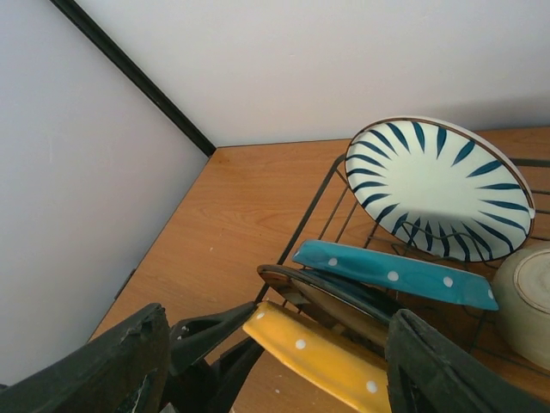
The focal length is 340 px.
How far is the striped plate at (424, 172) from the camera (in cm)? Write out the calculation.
Actual size ≈ 19.5 cm
Edge pixels: (350, 143), (529, 232)
Apparent size = √((529 − 350)² + (232 − 143)²) = 200 px
Depth = focal length × actual size ÷ apparent size = 340 × 19.5 ÷ 200 = 33.1 cm
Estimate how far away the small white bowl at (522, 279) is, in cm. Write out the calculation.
Actual size ≈ 9.7 cm
Edge pixels: (521, 249), (521, 354)
Apparent size = 354 − 249 = 105 px
Depth = focal length × actual size ÷ apparent size = 340 × 9.7 ÷ 105 = 31.4 cm
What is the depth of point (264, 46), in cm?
57.1
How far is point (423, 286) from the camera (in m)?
0.24
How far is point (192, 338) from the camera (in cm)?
25.2
